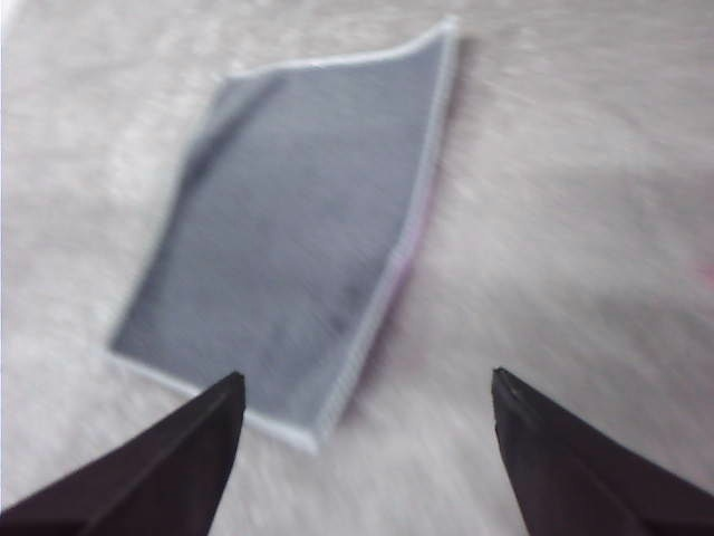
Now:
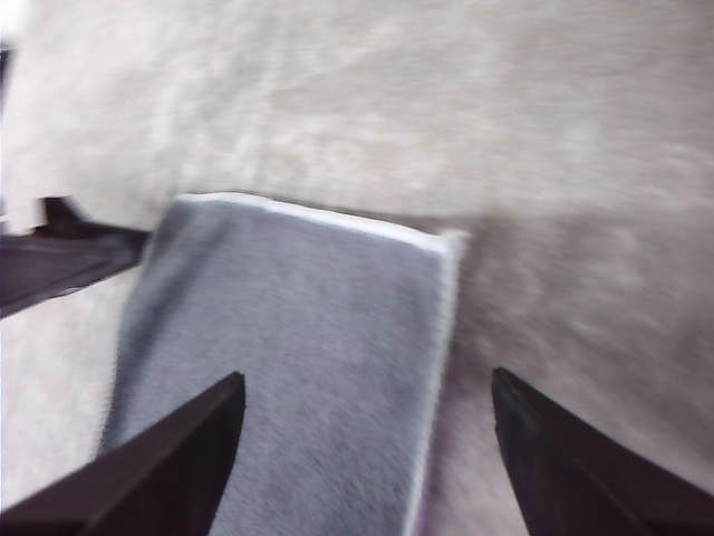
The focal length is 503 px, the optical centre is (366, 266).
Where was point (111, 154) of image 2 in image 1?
[148, 73]
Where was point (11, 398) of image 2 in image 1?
[18, 275]
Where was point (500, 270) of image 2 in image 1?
[467, 57]
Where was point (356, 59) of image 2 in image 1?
out of view
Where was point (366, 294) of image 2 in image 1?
[386, 91]
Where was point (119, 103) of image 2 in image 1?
[157, 39]
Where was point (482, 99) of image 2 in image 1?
out of view
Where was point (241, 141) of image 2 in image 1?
[285, 38]
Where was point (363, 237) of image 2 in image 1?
[383, 65]
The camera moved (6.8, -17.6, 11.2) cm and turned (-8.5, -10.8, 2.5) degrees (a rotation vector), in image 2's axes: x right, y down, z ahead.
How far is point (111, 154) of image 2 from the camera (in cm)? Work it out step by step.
Match in image 1: (148, 73)
Lens distortion: small
Corrected for the turn = (148, 73) rotated by (8.5, 10.8, -2.5) degrees = (233, 5)
Disparity in y = 5 - 154 = -149 px
Pixels from centre = 5 - 266 = -261 px
Depth = (focal length · move down - pixels from centre · move ahead) / disparity = (503 · (-17.6) - (-261) · 11.2) / (-149) = (-8852.8 - (-2923.2)) / (-149) = -5929.6 / (-149) = 39.8 cm
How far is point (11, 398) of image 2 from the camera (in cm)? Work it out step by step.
Match in image 1: (18, 275)
Lens distortion: small
Corrected for the turn = (18, 275) rotated by (8.5, 10.8, -2.5) degrees = (141, 215)
Disparity in y = 215 - 398 = -183 px
Pixels from centre = 215 - 266 = -51 px
Depth = (focal length · move down - pixels from centre · move ahead) / disparity = (503 · (-17.6) - (-51) · 11.2) / (-183) = (-8852.8 - (-571.2)) / (-183) = -8281.6 / (-183) = 45.3 cm
